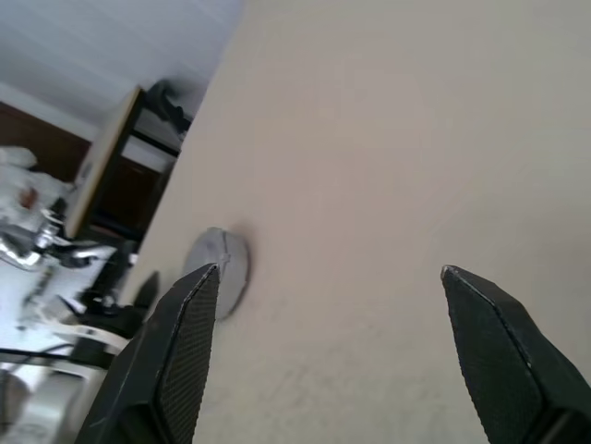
distance to the surface at (246, 298) minus distance to the surface at (461, 282)	210 mm
distance to the housing at pixel (226, 269) minus distance to the surface at (116, 361)	247 mm
viewer distance to the surface at (174, 327)	73 mm
the surface at (162, 372) depth	66 mm
lens-to-surface at (156, 406) distance	62 mm
measured distance the surface at (174, 327) to the housing at pixel (226, 269)	244 mm
